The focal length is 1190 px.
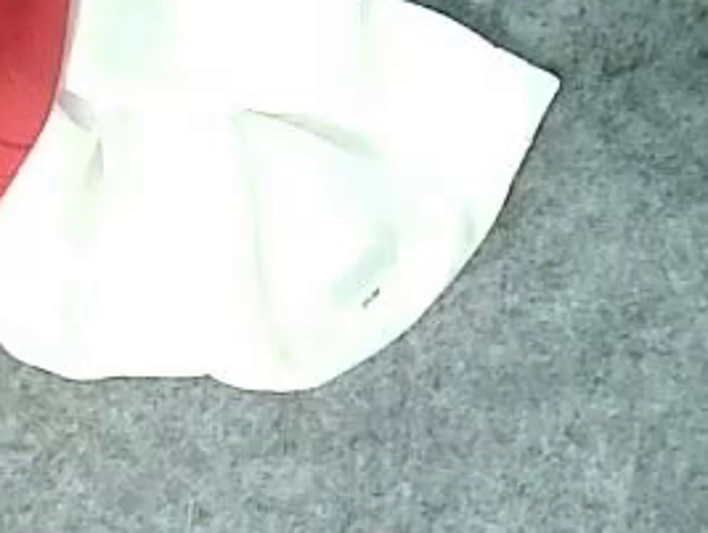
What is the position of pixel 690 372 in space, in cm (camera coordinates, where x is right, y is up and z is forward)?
(6.3, -2.0, 21.8)

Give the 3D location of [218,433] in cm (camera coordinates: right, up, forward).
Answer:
(-2.6, -3.2, 23.4)

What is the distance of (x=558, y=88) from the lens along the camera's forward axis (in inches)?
8.43

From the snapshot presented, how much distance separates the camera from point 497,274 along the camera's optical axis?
0.724ft

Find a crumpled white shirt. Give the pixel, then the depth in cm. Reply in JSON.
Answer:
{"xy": [250, 178], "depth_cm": 20.6}

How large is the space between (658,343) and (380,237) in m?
0.057

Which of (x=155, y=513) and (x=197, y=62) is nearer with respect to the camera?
(x=197, y=62)

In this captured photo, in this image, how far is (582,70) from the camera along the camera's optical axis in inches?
8.41

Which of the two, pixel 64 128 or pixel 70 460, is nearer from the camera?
pixel 64 128

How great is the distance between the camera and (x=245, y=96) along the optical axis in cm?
20.8

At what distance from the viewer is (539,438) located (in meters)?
0.224

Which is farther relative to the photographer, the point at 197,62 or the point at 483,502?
the point at 483,502

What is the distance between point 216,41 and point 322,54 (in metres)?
0.018

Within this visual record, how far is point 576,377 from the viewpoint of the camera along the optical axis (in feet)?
0.725

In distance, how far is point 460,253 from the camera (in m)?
0.211

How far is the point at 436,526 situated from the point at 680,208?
7.7cm

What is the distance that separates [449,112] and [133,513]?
0.331 ft

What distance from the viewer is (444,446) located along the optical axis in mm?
227
